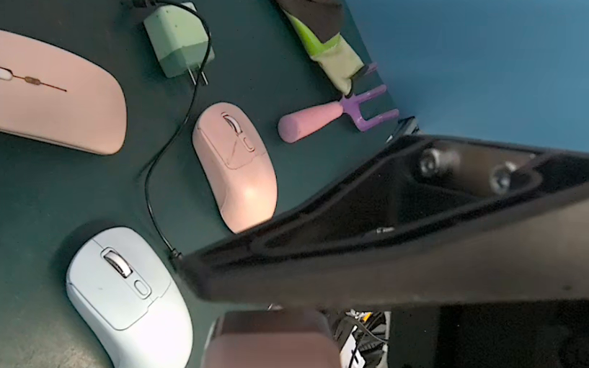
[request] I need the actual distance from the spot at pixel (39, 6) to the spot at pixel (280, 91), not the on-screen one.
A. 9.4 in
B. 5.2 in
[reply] A
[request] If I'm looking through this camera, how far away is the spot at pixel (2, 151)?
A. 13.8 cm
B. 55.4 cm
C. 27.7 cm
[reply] C
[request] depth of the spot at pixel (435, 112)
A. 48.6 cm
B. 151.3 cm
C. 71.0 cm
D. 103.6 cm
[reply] C
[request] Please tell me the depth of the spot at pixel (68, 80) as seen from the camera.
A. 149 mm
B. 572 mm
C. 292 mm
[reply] C
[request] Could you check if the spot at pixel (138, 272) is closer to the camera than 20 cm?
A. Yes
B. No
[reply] B
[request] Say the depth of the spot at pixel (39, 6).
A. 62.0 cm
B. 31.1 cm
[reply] B
